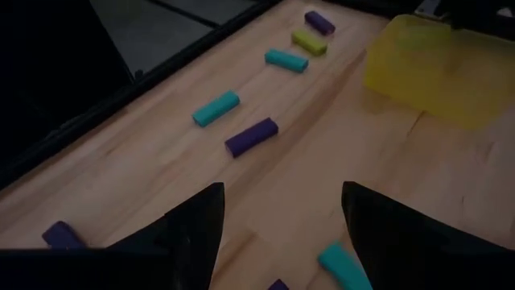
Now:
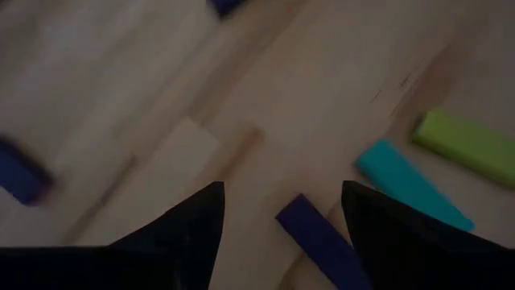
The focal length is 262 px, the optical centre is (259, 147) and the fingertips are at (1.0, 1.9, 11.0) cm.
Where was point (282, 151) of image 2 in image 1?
[269, 248]
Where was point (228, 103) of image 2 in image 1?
[235, 213]
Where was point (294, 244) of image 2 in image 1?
out of view
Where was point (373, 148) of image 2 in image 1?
[329, 249]
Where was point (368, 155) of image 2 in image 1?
[325, 254]
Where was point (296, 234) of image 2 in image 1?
out of view
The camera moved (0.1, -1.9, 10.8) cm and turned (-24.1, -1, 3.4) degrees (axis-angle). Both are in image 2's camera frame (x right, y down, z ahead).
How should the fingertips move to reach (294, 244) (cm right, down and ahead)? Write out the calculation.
Same point in image 1: out of view, so can't triangulate
Depth ≈ 17.8 cm
Right of the camera = (x − centre x) × depth ÷ focal length = (294 − 259) × 17.8 ÷ 262 = 2.4 cm
Down from the camera = (y − centre y) × depth ÷ focal length = (244 − 147) × 17.8 ÷ 262 = 6.6 cm
Offset = (right, down, depth) − fingertips = (2.4, 6.6, 17.8) − (1.0, 1.9, 11.0) = (1.4, 4.7, 6.8) cm
Between the fingers? no
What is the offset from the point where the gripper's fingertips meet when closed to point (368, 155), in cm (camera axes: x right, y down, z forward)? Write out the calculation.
Same point in image 1: (325, 254)
Lens distortion: small
Corrected for the turn = (325, 254) rotated by (24.1, 1, -3.4) degrees = (328, 135)
Parallax in x = 328 − 368 = -40 px
Pixels from centre = 328 − 259 = 69 px
Depth = (focal length × move right − pixels from centre × move ahead) ÷ parallax = (262 × 0.1 − 69 × 10.8) ÷ (-40) = (26.2 − 745.2) ÷ (-40) = -719 ÷ (-40) = 18.0 cm
Right of the camera = (x − centre x) × depth ÷ focal length = (368 − 259) × 18.0 ÷ 262 = 7.5 cm
Down from the camera = (y − centre y) × depth ÷ focal length = (155 − 147) × 18.0 ÷ 262 = 0.5 cm
Offset = (right, down, depth) − fingertips = (7.5, 0.5, 18.0) − (1.0, 1.9, 11.0) = (6.5, -1.4, 7.0) cm
Between the fingers? no
